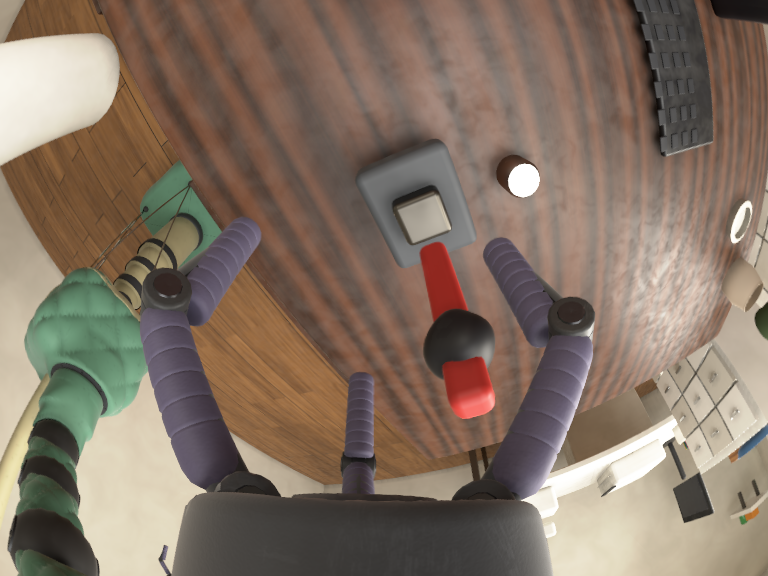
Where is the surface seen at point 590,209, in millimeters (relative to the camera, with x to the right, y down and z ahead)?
(356, -135, 422)

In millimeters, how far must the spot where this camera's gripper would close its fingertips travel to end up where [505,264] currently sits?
59

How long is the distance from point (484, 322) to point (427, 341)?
0.037 metres

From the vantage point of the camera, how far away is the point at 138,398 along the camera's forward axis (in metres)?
1.781

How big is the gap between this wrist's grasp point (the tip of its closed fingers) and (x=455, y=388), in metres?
0.072

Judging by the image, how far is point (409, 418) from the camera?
80.0 cm

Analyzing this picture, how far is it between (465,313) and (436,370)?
39 millimetres

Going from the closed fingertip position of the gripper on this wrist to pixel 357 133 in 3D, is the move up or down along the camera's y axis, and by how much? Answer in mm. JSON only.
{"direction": "up", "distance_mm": 209}

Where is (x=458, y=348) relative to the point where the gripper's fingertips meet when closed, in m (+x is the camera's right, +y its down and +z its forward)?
(0.049, 0.030, 0.035)

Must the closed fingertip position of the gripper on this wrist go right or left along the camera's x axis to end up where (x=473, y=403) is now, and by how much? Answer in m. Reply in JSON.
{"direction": "right", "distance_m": 0.054}

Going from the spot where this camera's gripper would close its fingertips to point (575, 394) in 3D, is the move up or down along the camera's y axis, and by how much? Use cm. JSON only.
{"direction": "down", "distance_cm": 2.1}

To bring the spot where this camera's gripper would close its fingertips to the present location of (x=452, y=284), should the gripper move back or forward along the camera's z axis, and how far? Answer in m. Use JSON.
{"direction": "forward", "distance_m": 0.090}

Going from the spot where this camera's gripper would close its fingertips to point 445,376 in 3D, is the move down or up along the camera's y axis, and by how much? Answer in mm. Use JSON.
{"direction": "down", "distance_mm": 47}

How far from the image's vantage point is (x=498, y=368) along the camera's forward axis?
669 millimetres

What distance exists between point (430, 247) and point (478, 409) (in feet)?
0.519

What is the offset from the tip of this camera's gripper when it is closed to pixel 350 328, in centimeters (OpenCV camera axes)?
(-5.8, 7.4, 44.7)

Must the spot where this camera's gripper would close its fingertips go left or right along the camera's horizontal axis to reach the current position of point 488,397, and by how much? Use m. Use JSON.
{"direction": "right", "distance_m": 0.062}

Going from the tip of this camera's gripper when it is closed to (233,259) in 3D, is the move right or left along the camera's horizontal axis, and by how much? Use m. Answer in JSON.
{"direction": "left", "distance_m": 0.040}

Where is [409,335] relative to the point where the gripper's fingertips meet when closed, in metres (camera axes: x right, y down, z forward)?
(0.057, 0.090, 0.461)

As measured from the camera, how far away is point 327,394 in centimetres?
207.5
